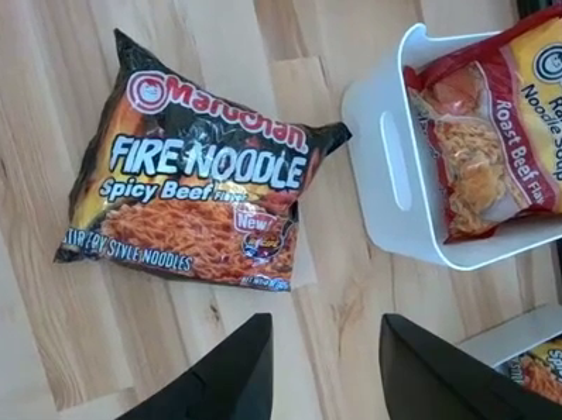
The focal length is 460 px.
**lateral delta fingertips to the dark Fire Noodle packet at pixel <198, 167>
Use a full sentence.**
The left/right gap between the gripper fingers and the dark Fire Noodle packet at pixel <198, 167> measures 5.6 cm left.

**lateral delta fingertips to the white bin at pixel <394, 155>
Use a full sentence.**
The left/right gap between the gripper fingers and the white bin at pixel <394, 155> measures 5.3 cm right.

**How far forward, along the gripper's axis, is the white bin at pixel <394, 155> from the tips of the jaws? Use a full sentence.**
The remaining forward travel before the fingers are even with the white bin at pixel <394, 155> is 17.6 cm.

**Along the line the hand is pointing, how far ahead of the fingertips does the dark Fire Noodle packet at pixel <198, 167> lie? Use a full sentence.**
Only counting the approach direction, the dark Fire Noodle packet at pixel <198, 167> is forward of the fingertip plane by 14.2 cm.

